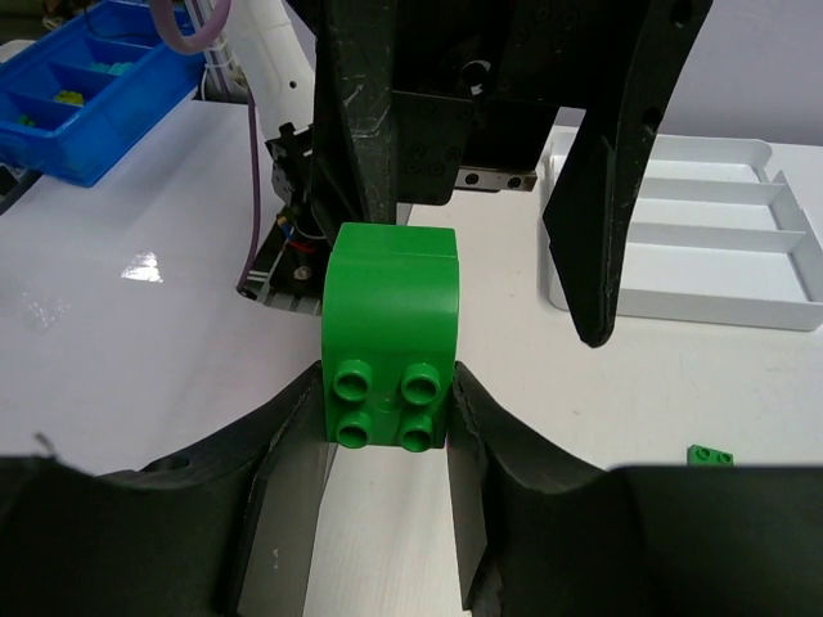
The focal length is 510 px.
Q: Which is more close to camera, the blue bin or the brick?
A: The brick.
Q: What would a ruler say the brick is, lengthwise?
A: 0.058 meters.
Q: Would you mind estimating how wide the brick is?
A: 0.031 meters.
